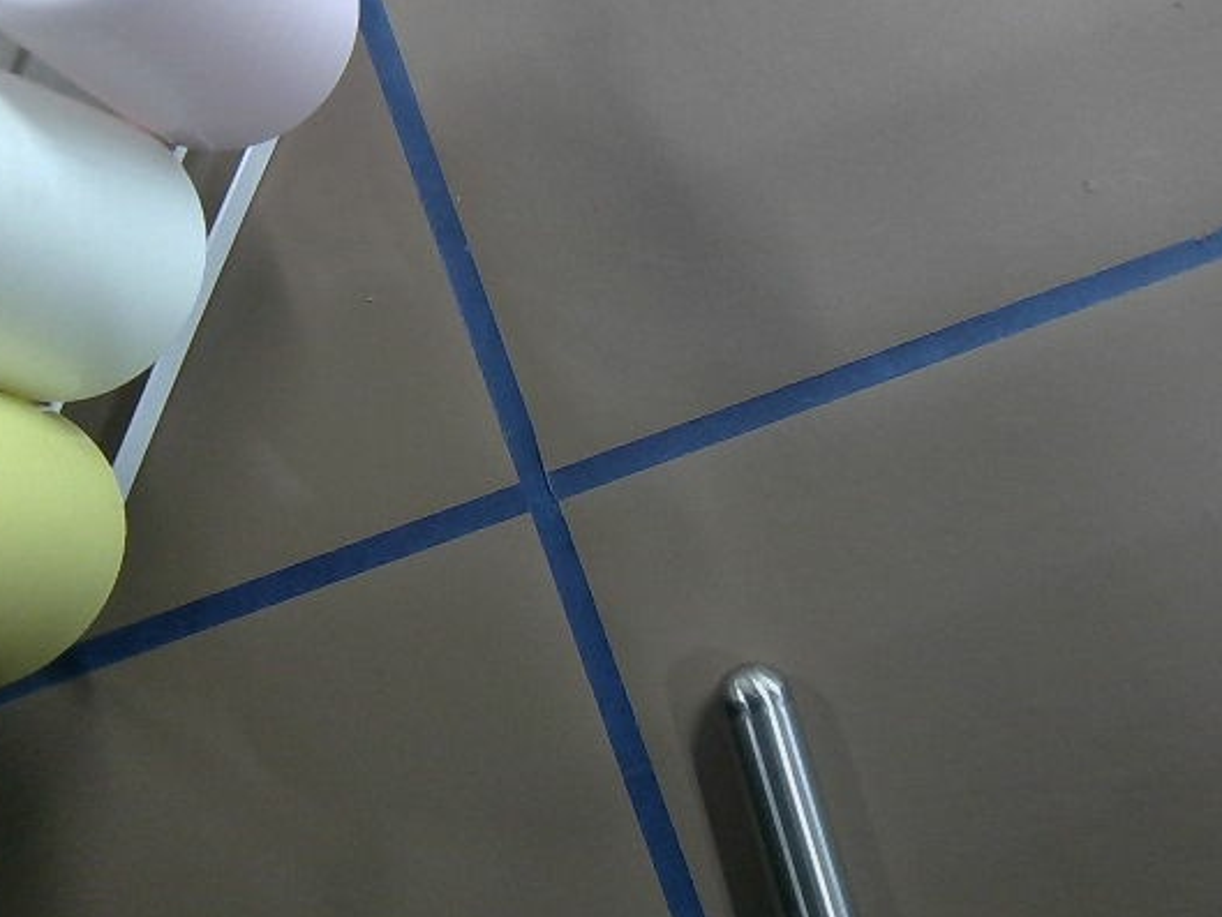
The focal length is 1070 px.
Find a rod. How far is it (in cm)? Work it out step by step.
Location: (756, 696)
Endpoints: (757, 814), (819, 796)
Span in the image = √((819 − 757)² + (814 − 796)²) = 65 px
Physical span ≈ 2.0 cm
Depth = focal length × physical span ÷ span in the image = 1070 × 2.0 ÷ 65 = 32.9 cm
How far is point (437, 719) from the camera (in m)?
0.34
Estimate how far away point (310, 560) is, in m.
0.34
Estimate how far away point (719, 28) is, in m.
0.36
